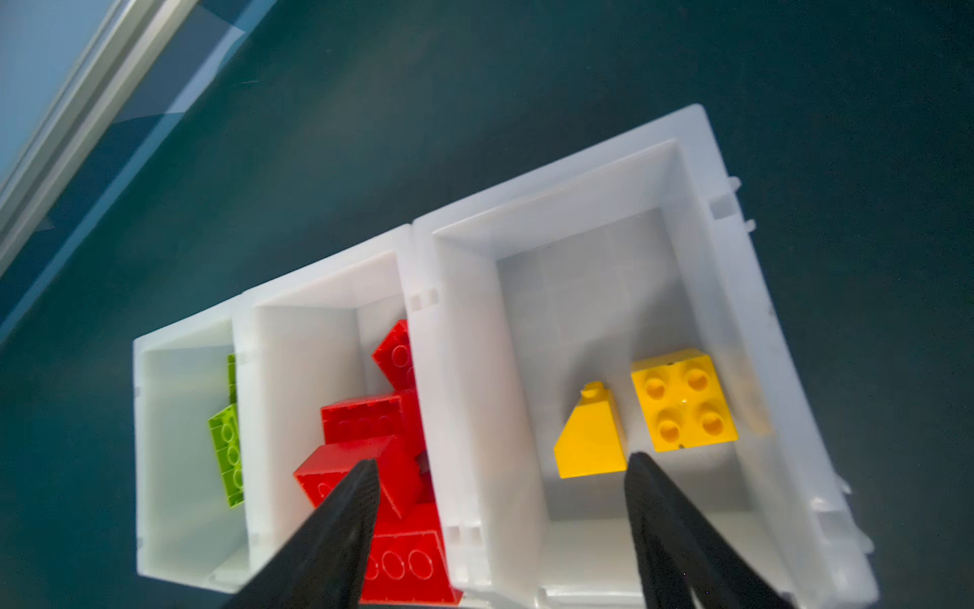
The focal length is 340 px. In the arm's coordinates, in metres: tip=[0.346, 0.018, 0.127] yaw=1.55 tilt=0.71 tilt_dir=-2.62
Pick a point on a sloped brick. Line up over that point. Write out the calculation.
Sloped brick: pixel (592, 438)
Spot straight below the gripper: (563, 398)
Error right in the image ≈ 0.019 m
Error up in the image ≈ -0.011 m
Image right, in the arm's axes = (cos(yaw), sin(yaw)) = (cos(1.55), sin(1.55)) = (0.021, 1.000)
Image up, in the arm's axes = (-sin(yaw), cos(yaw)) = (-1.000, 0.021)
Move = error right × image right + error up × image up = 0.019 × (0.021, 1.000) + (-0.011) × (-1.000, 0.021) = (0.011, 0.019) m
Goal = tip + move = (0.346, 0.018) + (0.011, 0.019) = (0.357, 0.037) m
Distance to move = √(0.011² + 0.019²) = 0.022 m
Lined up already (within 0.02 m)? 0.022 ≥ 0.02, so no
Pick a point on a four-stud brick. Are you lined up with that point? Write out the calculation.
Four-stud brick: pixel (683, 401)
Spot straight below the gripper: (563, 398)
Error right in the image ≈ 0.057 m
Error up in the image ≈ 0.009 m
Image right, in the arm's axes = (cos(yaw), sin(yaw)) = (cos(1.55), sin(1.55)) = (0.021, 1.000)
Image up, in the arm's axes = (-sin(yaw), cos(yaw)) = (-1.000, 0.021)
Move = error right × image right + error up × image up = 0.057 × (0.021, 1.000) + 0.009 × (-1.000, 0.021) = (-0.008, 0.057) m
Goal = tip + move = (0.346, 0.018) + (-0.008, 0.057) = (0.338, 0.075) m
Distance to move = √((-0.008)² + 0.057²) = 0.058 m
Lined up (within 0.02 m)? 0.058 ≥ 0.02, so no
